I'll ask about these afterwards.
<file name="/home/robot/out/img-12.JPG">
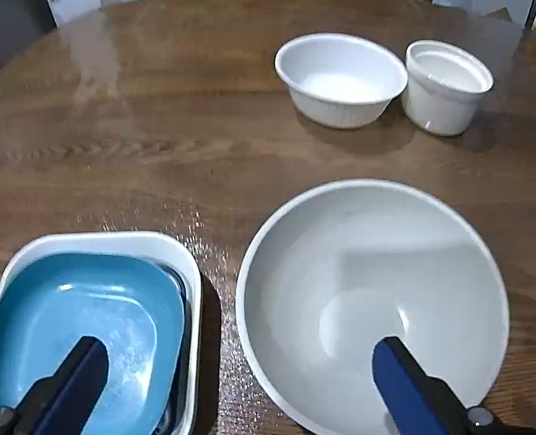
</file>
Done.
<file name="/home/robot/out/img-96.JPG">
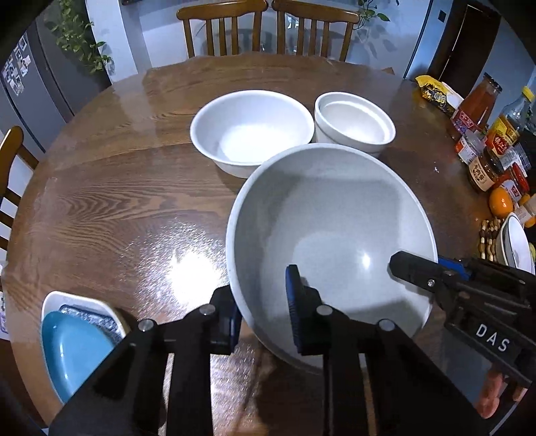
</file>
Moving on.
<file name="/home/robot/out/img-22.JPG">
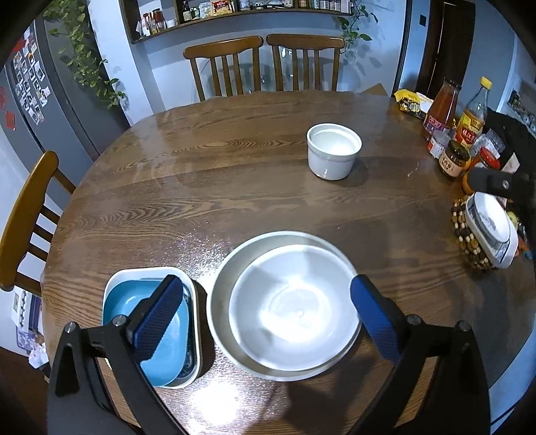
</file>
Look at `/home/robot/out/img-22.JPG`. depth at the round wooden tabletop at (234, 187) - 322mm
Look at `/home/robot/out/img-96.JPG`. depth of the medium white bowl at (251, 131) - 224mm
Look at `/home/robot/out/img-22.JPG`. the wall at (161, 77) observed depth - 1027mm
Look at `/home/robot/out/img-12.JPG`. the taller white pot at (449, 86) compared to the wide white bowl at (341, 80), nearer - The taller white pot
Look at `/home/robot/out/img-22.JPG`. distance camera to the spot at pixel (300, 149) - 366mm
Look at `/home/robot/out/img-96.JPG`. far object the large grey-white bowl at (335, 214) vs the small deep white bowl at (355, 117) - The small deep white bowl
